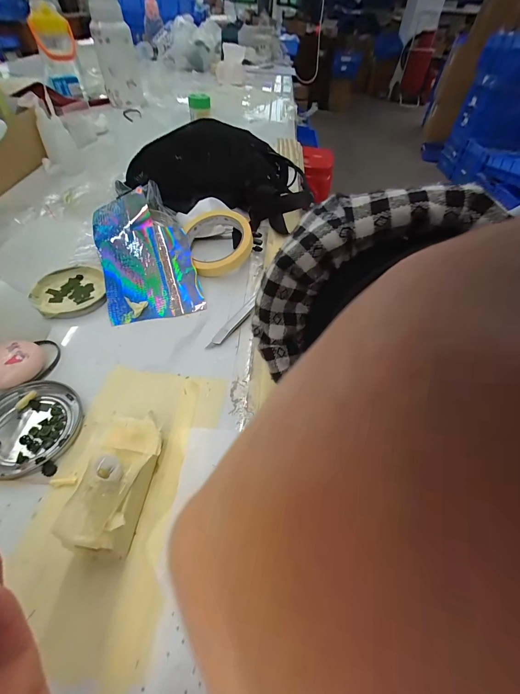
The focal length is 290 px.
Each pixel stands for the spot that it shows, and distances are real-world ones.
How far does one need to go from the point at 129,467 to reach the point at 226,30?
1727 mm

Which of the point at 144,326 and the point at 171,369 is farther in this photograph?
the point at 144,326

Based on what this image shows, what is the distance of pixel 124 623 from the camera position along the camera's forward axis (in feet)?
0.55

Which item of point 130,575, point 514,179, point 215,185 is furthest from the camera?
point 514,179

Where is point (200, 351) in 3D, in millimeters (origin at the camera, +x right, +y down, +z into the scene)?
(-61, 4, 299)

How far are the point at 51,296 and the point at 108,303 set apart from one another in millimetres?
69

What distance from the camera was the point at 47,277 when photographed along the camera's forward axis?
340 mm

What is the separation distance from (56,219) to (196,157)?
0.23 meters

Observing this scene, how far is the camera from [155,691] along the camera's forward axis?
15.3 cm

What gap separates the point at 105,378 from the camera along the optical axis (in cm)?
26.9

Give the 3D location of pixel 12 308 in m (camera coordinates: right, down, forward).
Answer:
(-0.239, -0.037, 0.282)

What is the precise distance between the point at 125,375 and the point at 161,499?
118 mm

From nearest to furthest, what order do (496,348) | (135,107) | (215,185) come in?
(496,348) < (215,185) < (135,107)

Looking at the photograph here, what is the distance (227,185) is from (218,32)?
1419mm

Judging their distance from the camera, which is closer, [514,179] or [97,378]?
[97,378]

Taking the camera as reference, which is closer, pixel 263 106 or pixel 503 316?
pixel 503 316

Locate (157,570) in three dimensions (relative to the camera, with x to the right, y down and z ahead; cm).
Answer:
(-6.4, 14.0, 18.4)

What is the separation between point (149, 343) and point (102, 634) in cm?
21.5

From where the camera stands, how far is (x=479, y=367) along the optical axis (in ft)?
0.20

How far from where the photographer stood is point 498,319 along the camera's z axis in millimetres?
62

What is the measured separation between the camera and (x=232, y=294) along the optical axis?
0.36m

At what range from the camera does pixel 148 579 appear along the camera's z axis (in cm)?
18.1

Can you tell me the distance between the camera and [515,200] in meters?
1.88
